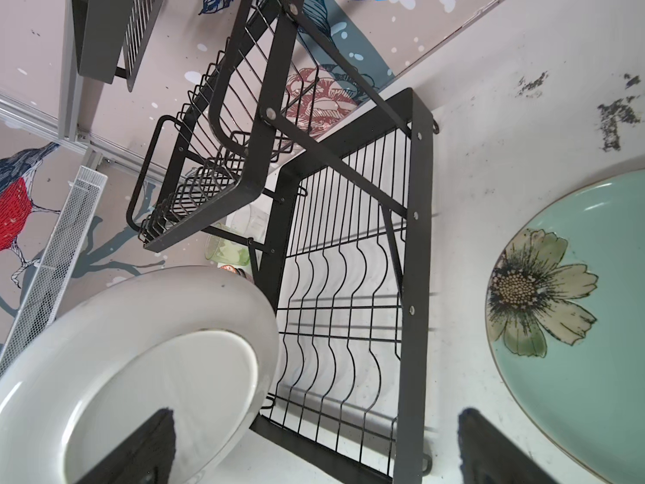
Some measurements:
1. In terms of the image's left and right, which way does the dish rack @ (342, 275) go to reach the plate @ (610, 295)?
right
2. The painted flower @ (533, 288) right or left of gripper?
right
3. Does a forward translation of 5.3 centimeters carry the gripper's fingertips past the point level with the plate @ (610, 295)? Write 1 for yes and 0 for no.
0
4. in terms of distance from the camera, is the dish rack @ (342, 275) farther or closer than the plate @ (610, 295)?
farther
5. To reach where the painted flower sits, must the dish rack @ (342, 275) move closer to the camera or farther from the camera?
closer
